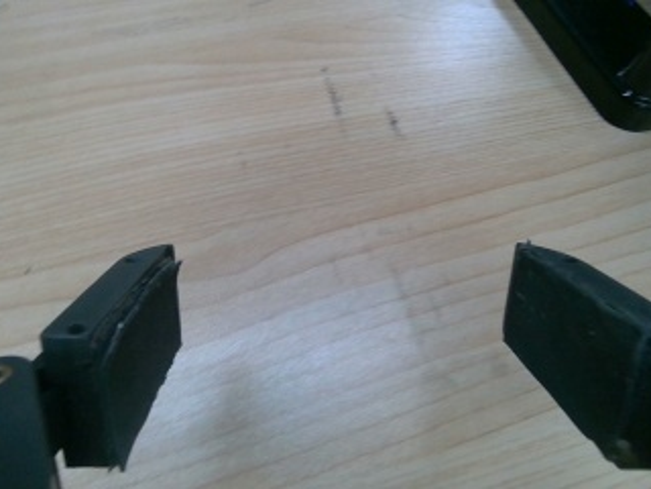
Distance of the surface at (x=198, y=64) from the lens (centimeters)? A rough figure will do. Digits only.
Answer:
20
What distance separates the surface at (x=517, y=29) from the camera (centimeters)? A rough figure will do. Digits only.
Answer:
21
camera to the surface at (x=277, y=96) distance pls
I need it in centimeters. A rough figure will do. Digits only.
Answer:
19
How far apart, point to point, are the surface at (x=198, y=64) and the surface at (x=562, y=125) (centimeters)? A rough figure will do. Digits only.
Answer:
16
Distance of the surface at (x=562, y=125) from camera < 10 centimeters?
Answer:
No
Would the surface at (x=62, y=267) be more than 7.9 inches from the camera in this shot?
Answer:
No
